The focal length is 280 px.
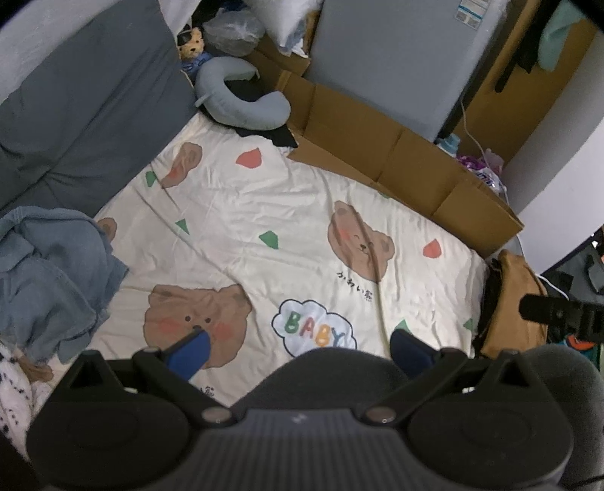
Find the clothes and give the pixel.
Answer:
[49, 279]

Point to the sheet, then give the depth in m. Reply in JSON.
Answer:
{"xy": [264, 211], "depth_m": 0.663}

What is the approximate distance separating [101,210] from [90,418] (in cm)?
71.7

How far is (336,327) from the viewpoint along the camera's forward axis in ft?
1.840

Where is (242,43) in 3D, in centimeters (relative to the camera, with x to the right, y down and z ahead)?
(-15.9, -63.1, 58.7)

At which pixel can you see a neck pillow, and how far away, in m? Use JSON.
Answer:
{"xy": [238, 102], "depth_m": 0.637}

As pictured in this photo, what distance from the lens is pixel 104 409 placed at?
5.2 centimetres

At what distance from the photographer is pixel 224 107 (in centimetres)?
62.9

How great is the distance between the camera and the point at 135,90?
0.468 meters

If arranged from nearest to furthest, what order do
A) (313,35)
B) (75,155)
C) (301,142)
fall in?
(75,155)
(313,35)
(301,142)

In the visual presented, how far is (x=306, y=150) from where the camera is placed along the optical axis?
83.2 centimetres

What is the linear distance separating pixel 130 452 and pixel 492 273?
0.868 metres

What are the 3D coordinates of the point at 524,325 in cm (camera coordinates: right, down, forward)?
(58.5, 15.1, 53.5)

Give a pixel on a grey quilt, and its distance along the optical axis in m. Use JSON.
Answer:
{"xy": [87, 113], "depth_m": 0.393}

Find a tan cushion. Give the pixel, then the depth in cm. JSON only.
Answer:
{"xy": [517, 279], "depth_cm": 58.1}

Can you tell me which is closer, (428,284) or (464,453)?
(464,453)

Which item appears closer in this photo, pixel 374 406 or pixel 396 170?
pixel 374 406

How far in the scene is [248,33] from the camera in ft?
1.781

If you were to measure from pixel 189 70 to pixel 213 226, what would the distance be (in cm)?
48.3

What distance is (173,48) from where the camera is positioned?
495 mm

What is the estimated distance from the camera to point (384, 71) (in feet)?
1.962

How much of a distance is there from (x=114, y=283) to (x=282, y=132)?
0.623 m
